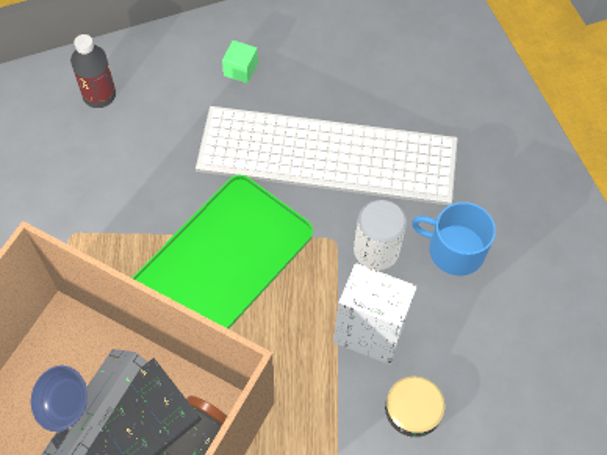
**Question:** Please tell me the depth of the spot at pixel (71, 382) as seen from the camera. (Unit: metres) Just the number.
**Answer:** 1.32

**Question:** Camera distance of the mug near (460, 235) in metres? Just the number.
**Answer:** 1.53

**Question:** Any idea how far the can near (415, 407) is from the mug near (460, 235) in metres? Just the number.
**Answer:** 0.31

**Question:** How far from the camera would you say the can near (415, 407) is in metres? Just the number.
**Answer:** 1.36

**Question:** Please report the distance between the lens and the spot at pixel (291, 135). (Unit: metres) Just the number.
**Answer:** 1.60

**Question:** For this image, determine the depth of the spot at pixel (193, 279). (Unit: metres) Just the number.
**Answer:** 1.48

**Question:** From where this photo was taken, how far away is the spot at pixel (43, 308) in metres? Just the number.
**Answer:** 1.45

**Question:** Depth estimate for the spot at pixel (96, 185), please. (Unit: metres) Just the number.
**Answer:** 1.56

